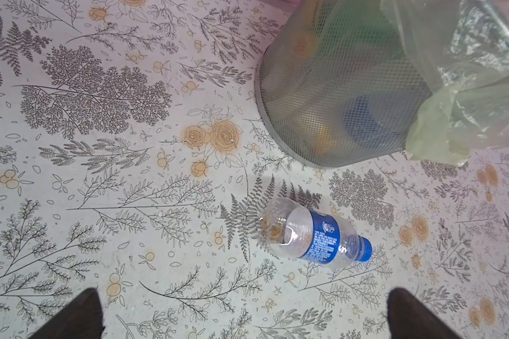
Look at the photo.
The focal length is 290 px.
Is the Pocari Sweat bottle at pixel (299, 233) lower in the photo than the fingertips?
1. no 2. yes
1.
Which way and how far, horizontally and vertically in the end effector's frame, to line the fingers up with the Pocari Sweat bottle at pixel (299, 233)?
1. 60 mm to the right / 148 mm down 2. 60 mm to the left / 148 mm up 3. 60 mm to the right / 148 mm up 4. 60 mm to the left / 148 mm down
1.
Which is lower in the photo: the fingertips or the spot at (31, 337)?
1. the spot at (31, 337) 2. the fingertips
1.
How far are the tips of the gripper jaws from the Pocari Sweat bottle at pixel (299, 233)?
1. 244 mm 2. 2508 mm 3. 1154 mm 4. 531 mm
1.
